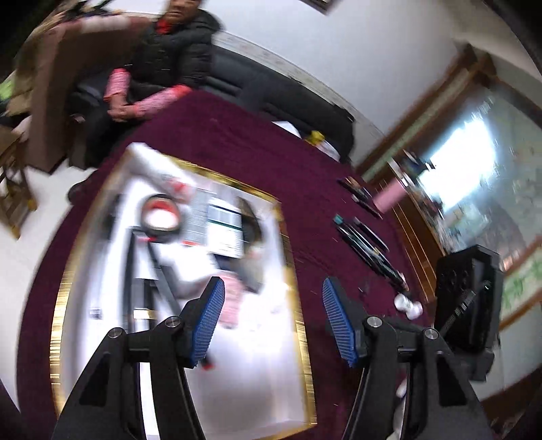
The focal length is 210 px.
Please report the distance between the lens and pixel x=213, y=238. Tell me briefly. -> Its depth is about 220mm.
Where along the depth axis is pixel x=385, y=269, counting from the camera? Tell me briefly. -> 444mm or so.
How far does pixel x=231, y=173 lie from the point of view of this shot? Tell me briefly. -> Close to 361mm.
How much more remote from the camera is pixel x=308, y=137 than pixel x=172, y=68? Tell me briefly. -> Depth difference is 864mm.
How far does pixel x=277, y=287 lie from the point of view of this shot? Tell me briefly. -> It's roughly 234mm from the lens.
the depth at pixel x=286, y=347? Tell me briefly. -> It's roughly 216mm from the lens.
How far apart are pixel x=231, y=173 and pixel x=277, y=287 in real space, point to point? Tell me briefly. -> The distance is about 224mm.
